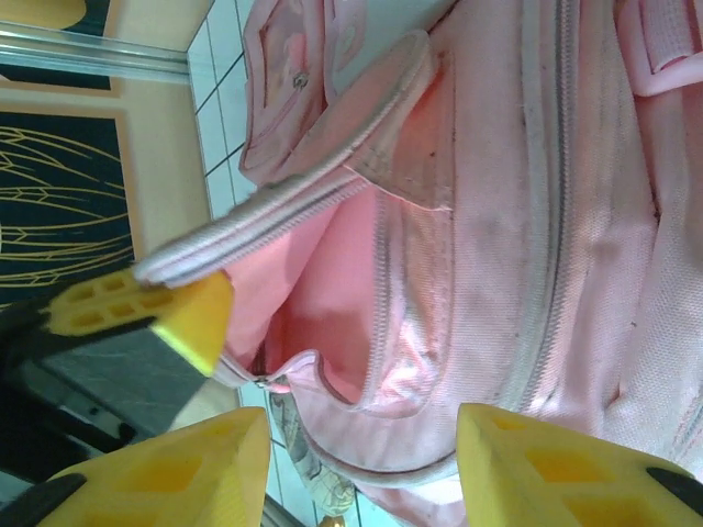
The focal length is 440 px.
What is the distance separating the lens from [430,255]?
18.4 cm

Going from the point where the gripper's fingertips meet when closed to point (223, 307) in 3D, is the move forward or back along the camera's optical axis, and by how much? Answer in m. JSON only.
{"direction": "forward", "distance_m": 0.084}

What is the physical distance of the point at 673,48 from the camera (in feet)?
0.464

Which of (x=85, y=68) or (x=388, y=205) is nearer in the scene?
(x=388, y=205)

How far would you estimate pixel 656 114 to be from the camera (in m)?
0.149

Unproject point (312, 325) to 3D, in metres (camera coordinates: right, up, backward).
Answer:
(-0.020, -0.030, -0.230)

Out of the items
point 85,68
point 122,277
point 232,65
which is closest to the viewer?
point 122,277

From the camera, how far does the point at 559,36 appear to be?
15.0 centimetres

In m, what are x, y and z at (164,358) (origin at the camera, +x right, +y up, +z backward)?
(-0.067, -0.032, -0.154)

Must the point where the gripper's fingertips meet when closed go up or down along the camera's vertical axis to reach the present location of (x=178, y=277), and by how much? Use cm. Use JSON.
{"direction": "up", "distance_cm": 3.1}

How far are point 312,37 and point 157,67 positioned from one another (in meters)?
0.550

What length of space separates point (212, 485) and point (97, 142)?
2.454 ft

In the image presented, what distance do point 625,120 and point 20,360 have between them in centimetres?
22.0

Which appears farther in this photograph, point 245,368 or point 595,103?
point 245,368

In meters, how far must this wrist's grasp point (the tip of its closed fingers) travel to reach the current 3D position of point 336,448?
0.156

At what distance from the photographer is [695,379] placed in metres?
0.150

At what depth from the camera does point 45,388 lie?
138 mm

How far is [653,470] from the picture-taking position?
0.062 meters

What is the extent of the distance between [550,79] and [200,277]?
0.146 meters

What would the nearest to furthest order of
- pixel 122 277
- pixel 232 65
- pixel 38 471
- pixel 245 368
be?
pixel 38 471 → pixel 122 277 → pixel 245 368 → pixel 232 65

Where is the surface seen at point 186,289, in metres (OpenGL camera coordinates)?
(-0.063, -0.008, -0.164)

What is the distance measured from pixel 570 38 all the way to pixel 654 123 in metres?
0.041

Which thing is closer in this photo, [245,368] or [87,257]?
[245,368]

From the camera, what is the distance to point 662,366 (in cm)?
15.4

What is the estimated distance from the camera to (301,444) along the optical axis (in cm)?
45.4

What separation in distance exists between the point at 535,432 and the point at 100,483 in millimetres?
70

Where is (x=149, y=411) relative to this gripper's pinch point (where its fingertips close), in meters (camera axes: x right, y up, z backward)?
(-0.076, -0.019, -0.066)
